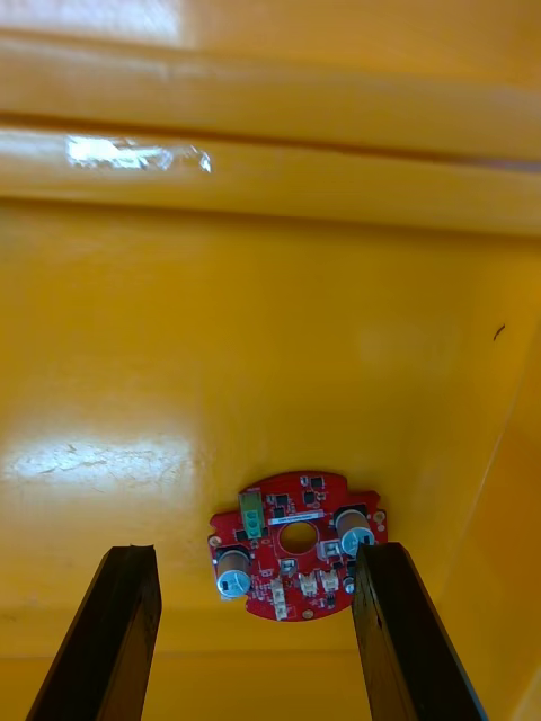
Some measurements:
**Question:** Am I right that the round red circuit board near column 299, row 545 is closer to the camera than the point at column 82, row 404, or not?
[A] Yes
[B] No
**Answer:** B

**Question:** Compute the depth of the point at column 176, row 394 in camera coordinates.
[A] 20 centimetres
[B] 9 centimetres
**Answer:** A

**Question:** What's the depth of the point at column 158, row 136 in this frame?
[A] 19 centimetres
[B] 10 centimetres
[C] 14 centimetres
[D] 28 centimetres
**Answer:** B

